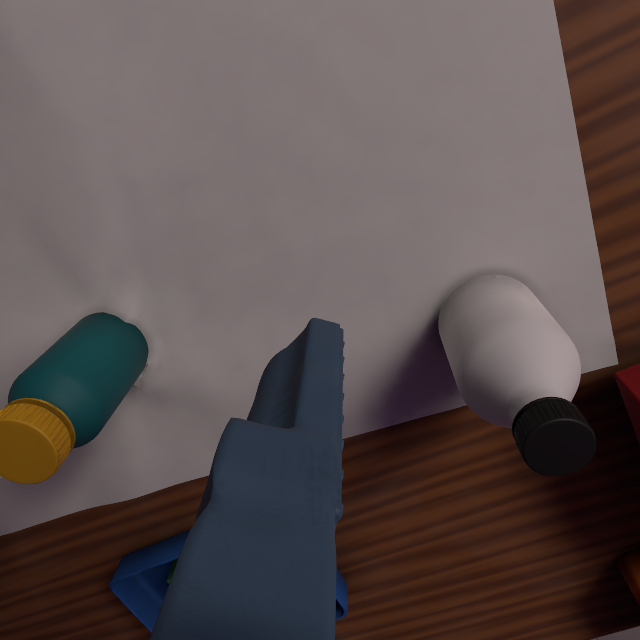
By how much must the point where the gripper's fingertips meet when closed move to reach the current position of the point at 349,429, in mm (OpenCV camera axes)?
(19, 67, 257)

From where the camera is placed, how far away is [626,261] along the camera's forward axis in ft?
1.12

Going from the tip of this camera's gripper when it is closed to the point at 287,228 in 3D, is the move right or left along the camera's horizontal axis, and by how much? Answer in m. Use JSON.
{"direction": "left", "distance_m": 0.024}

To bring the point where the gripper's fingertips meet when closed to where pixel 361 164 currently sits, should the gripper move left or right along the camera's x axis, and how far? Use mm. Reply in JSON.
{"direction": "right", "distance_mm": 22}

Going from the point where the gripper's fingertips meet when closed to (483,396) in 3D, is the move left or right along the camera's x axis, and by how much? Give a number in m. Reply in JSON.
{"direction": "right", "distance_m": 0.082}

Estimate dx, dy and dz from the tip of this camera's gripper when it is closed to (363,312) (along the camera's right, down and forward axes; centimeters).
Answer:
(2.7, -2.1, 21.7)

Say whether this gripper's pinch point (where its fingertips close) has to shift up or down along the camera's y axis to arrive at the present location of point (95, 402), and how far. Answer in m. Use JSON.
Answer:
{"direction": "down", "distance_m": 0.032}

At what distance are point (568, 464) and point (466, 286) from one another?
13.5 cm

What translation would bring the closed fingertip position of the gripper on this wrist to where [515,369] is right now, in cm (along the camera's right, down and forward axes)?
(9.4, 0.9, 11.7)

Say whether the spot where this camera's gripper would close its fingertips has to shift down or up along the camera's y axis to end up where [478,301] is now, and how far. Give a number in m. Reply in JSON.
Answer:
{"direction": "up", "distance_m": 0.026}

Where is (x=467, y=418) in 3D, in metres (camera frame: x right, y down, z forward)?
(0.109, 0.073, 0.398)

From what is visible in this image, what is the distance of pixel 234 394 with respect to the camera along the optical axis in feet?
1.29

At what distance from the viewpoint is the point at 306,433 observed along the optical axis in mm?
94

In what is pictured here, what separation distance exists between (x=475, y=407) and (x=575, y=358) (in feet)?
0.19

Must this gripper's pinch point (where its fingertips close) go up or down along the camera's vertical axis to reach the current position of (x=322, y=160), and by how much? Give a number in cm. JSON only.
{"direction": "up", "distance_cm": 11.2}

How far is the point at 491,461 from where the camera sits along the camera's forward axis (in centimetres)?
41.3

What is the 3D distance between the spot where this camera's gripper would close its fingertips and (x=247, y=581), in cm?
8.8

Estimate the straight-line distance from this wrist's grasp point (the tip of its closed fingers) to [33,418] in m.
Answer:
0.20

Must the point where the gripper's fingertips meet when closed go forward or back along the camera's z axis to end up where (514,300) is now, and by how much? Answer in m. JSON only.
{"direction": "forward", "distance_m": 0.156}
